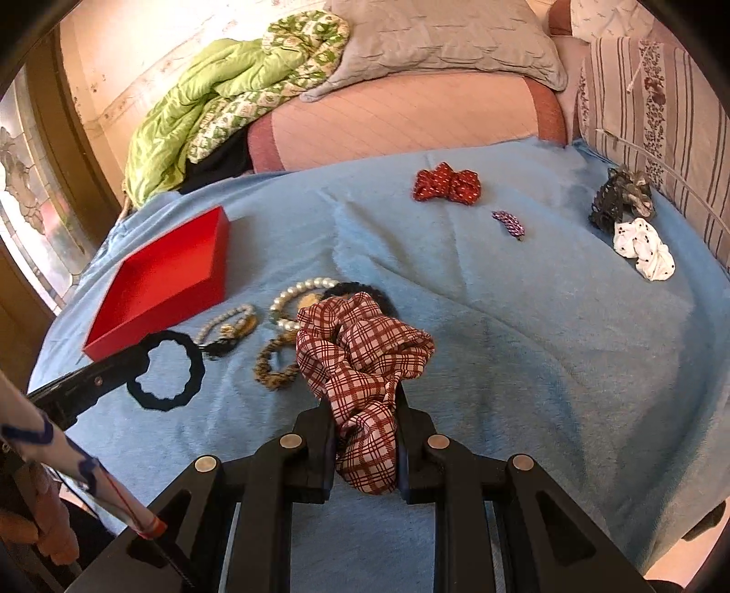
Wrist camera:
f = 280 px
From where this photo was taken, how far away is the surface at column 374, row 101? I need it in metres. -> The surface at column 374, row 101 sits about 0.487 m away.
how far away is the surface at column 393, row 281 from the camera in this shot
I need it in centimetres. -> I'd say 23.9 cm.
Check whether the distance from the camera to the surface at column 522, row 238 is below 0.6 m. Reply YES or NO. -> YES
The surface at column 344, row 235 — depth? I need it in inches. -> Estimated at 12.5 in.
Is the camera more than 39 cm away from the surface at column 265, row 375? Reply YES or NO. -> NO
